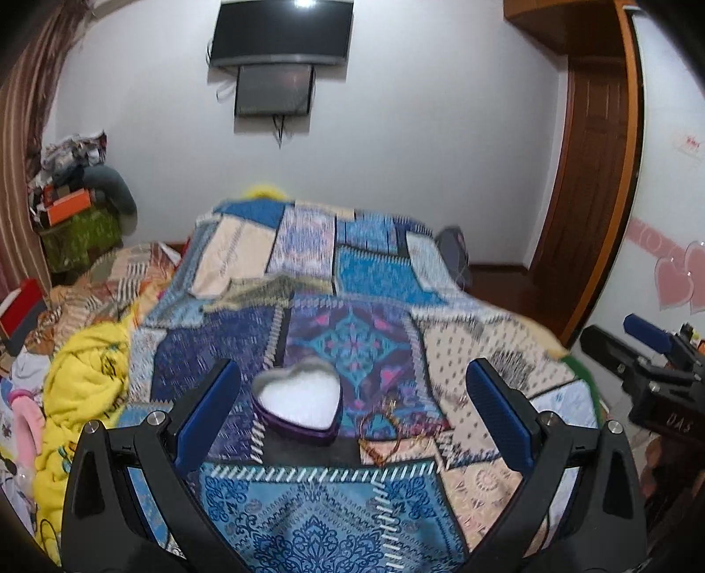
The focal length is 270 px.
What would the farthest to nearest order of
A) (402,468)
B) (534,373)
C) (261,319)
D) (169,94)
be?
1. (169,94)
2. (261,319)
3. (534,373)
4. (402,468)

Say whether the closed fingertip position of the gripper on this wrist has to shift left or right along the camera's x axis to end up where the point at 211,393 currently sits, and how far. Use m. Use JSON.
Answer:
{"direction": "left", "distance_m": 0.050}

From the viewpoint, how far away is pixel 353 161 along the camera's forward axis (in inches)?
55.94

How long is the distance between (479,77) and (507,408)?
75.94 inches

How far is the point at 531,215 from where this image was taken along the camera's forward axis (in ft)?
5.98

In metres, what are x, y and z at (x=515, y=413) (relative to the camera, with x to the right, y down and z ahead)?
(0.054, 0.043, 0.070)

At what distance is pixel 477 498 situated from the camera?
0.618 feet

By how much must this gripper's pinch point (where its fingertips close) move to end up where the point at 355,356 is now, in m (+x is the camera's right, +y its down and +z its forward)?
(0.003, 0.063, 0.224)

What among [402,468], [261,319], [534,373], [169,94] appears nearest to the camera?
[402,468]

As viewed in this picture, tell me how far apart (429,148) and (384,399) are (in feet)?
5.06

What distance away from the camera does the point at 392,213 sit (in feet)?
5.36

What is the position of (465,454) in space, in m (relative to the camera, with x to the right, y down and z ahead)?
(0.126, 0.191, 0.240)

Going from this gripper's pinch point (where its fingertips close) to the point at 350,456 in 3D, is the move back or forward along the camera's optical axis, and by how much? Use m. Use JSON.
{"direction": "forward", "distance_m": 0.102}

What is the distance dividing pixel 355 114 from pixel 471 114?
0.76 metres

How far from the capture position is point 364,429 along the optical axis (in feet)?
0.87

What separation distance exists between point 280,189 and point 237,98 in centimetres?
59.0

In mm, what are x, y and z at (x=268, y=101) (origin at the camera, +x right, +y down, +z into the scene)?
(-430, -919, 1090)

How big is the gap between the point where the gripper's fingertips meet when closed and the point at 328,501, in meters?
0.17

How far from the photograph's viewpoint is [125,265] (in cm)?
76.8

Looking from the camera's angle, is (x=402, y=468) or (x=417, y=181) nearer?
(x=402, y=468)

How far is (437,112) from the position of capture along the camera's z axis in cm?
132.6

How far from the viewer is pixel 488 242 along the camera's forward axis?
1886 millimetres

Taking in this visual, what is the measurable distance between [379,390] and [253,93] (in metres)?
1.42

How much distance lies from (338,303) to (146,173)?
1.55 m

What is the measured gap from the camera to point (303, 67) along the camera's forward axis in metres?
1.03

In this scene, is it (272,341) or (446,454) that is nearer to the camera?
(446,454)
